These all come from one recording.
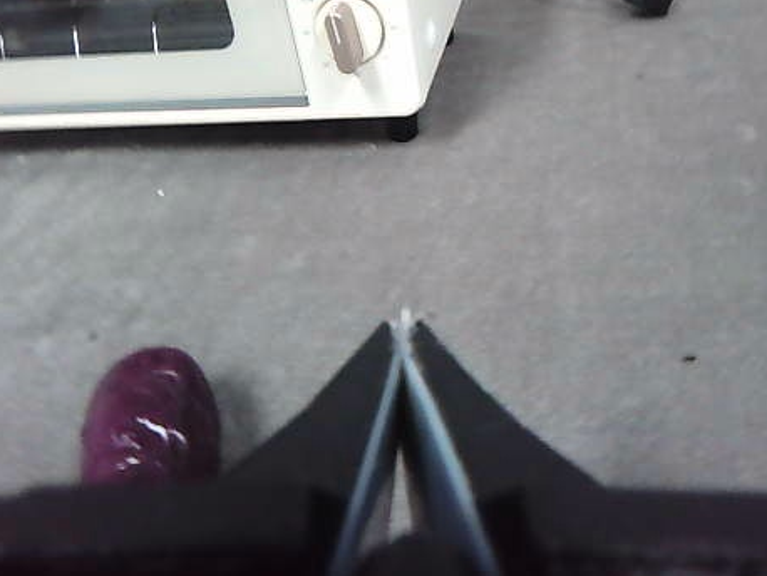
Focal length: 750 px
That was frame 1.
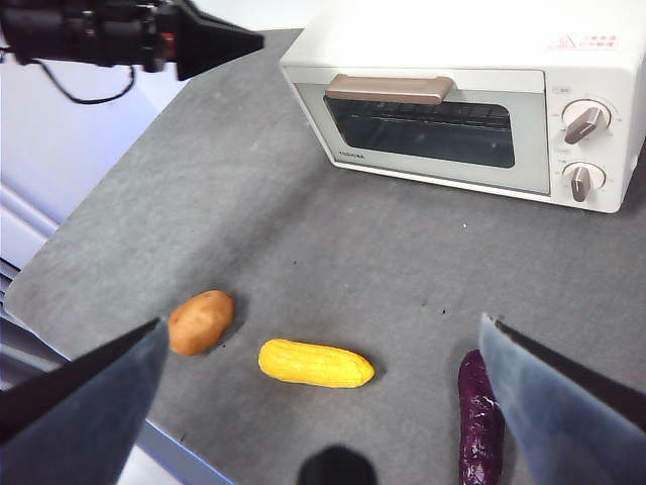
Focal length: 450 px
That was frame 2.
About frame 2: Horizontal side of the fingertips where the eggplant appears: right
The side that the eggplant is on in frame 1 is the left.
